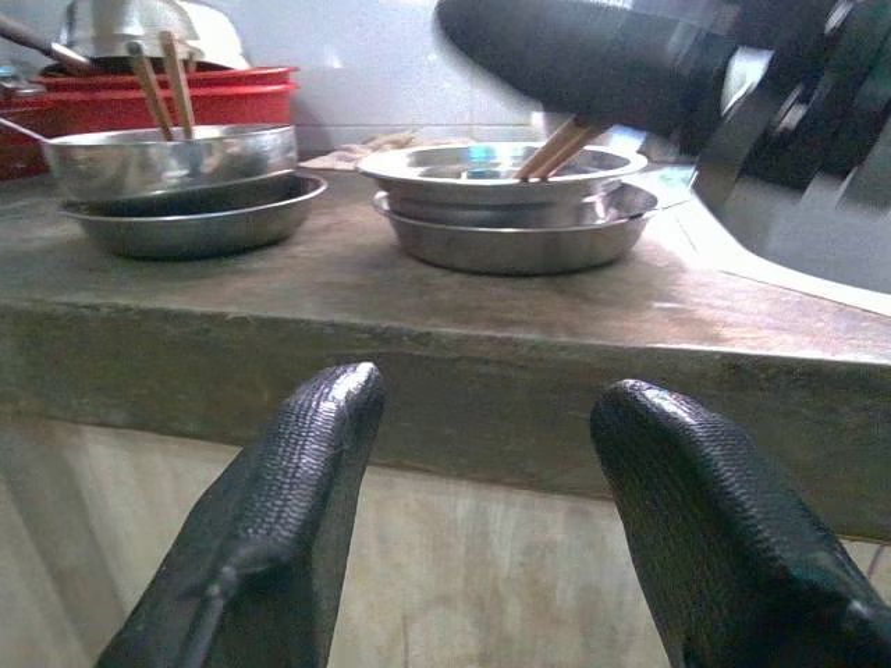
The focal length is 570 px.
> check: width of the bowl at pixel (245,215) < 0.05 metres?
Yes
> Okay, and how long is the bowl at pixel (245,215)? Answer in meters. Round it.
I'd put the bowl at pixel (245,215) at 0.13 metres.
> Report the depth value at the bowl at pixel (245,215). Answer in meters. Round it.
Somewhere near 0.32 metres.
